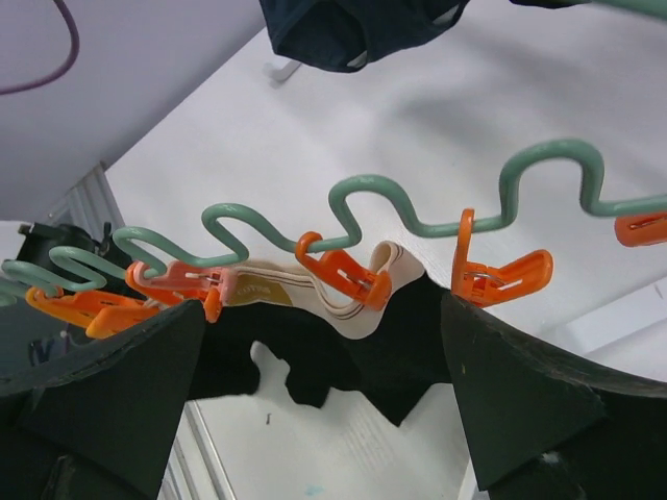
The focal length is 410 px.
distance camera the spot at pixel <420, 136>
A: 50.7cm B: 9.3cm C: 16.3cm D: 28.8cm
A
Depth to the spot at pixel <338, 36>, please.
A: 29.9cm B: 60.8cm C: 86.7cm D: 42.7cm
D
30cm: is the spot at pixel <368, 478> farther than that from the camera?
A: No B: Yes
B
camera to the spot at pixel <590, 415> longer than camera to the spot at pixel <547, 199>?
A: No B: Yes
A
